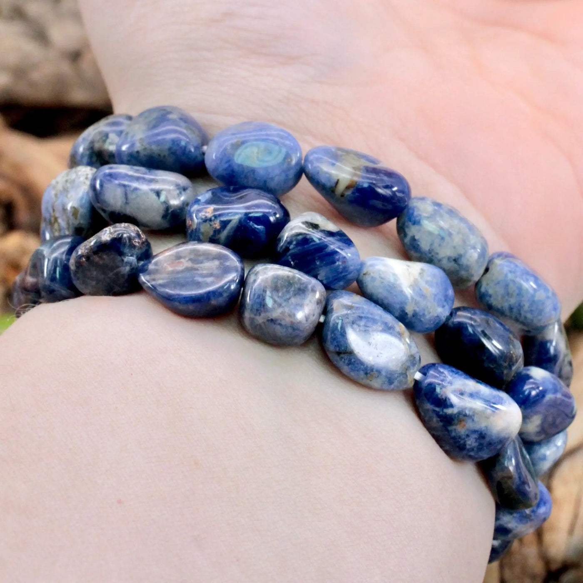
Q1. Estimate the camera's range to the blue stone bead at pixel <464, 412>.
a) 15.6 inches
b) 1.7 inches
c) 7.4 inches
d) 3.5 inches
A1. d) 3.5 inches

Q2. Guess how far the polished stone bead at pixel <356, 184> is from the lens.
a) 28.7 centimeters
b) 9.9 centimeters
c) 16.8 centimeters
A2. b) 9.9 centimeters

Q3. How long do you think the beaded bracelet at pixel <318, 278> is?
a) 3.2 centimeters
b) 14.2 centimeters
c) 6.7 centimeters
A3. c) 6.7 centimeters

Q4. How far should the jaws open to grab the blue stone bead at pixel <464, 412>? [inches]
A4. 0.3 inches.

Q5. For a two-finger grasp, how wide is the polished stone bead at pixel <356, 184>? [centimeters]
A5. 0.8 centimeters.

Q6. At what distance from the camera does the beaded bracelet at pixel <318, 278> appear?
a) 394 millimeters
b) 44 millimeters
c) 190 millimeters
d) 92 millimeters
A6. d) 92 millimeters

